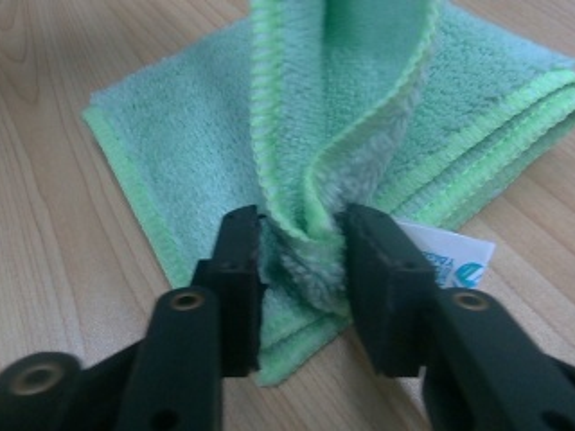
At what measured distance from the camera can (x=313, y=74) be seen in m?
0.096

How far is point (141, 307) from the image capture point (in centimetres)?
12.3

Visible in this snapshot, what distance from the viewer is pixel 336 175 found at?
0.299 feet

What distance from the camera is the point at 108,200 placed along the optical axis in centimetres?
14.6

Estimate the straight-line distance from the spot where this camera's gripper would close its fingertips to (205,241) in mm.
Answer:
31

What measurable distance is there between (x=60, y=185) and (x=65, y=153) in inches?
0.68

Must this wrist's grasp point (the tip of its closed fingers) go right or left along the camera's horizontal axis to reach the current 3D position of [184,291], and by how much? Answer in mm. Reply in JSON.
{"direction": "left", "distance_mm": 22}

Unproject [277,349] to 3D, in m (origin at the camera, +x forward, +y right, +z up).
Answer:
(0.107, -0.003, -0.037)

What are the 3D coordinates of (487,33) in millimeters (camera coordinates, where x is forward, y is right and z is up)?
(124, 62, 57)

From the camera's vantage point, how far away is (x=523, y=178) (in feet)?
0.404

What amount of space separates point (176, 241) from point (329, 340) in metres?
0.057

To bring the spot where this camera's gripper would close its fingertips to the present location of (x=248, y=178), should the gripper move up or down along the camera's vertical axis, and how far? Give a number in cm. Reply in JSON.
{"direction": "up", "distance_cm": 1.9}

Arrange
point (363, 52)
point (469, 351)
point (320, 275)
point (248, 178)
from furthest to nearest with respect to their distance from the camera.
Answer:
point (248, 178), point (363, 52), point (320, 275), point (469, 351)

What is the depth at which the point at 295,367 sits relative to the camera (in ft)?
0.347

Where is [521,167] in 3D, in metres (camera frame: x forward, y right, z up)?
(0.118, 0.069, 0.014)

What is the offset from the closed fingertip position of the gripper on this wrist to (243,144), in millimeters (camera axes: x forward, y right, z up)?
(26, -19, 32)

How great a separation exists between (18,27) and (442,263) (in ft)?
0.869

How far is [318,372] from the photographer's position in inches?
4.16

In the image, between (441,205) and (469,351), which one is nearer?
(469,351)

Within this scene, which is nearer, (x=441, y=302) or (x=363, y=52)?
(x=441, y=302)

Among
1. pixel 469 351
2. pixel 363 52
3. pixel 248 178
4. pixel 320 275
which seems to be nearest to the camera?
pixel 469 351

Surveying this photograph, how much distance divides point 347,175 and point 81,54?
176 mm

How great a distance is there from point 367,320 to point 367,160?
0.120 ft

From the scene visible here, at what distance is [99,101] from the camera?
0.164 m

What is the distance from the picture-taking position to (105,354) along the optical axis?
0.380 ft

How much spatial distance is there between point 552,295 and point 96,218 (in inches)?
5.82
